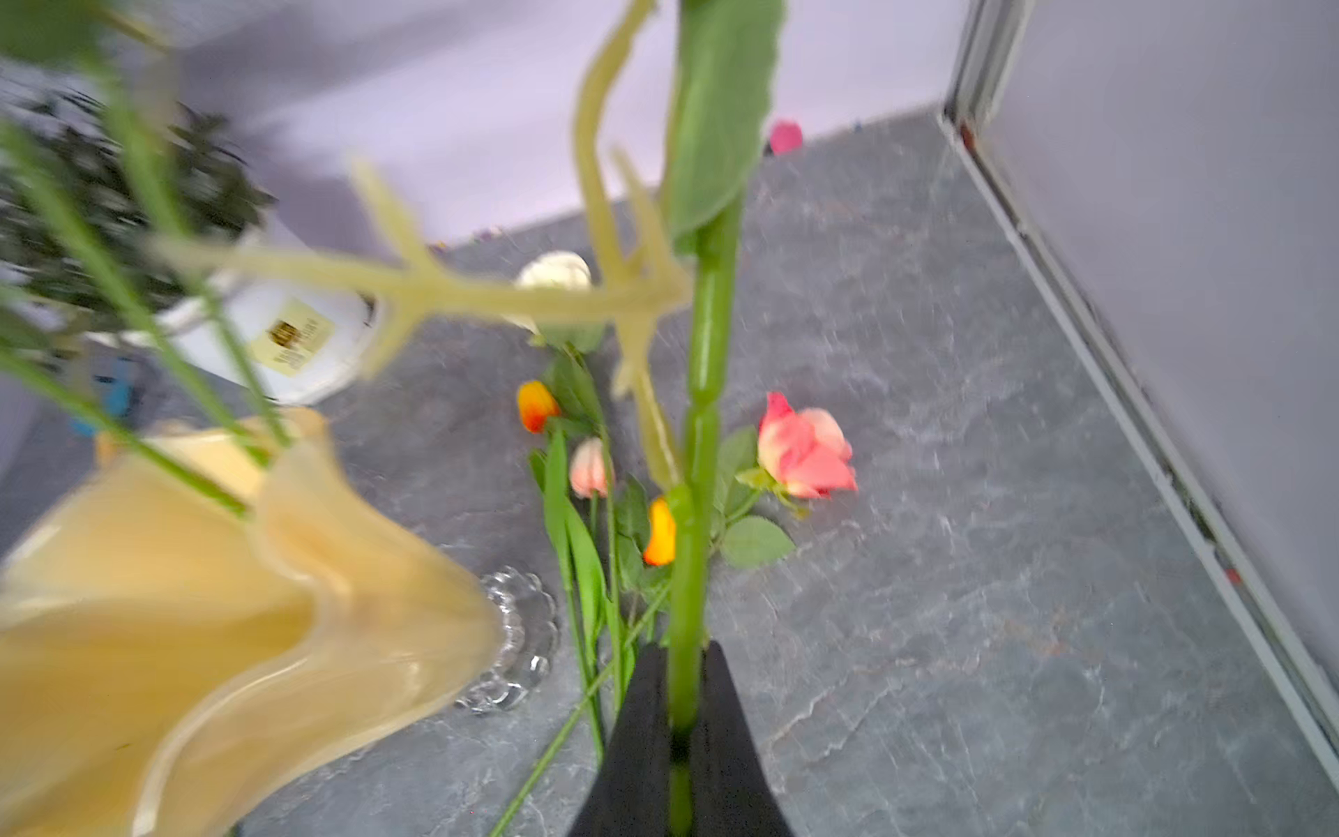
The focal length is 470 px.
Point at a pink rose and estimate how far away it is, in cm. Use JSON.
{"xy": [802, 443], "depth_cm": 30.8}
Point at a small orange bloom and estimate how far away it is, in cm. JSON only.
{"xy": [537, 405], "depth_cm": 39.0}
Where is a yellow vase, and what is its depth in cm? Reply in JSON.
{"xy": [216, 649], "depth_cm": 20.7}
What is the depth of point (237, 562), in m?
0.209
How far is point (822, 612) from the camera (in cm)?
30.9
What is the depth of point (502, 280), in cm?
50.1
